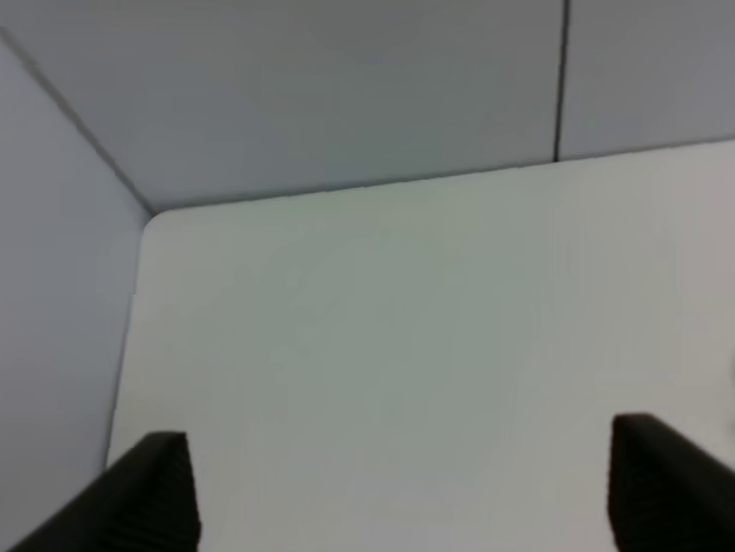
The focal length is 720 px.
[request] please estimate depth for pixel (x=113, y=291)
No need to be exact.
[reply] ~604 mm.
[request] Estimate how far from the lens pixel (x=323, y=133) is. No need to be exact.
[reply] ~584 mm.
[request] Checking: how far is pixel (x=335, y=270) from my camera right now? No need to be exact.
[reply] ~597 mm.
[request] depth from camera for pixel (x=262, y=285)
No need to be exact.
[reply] ~596 mm.
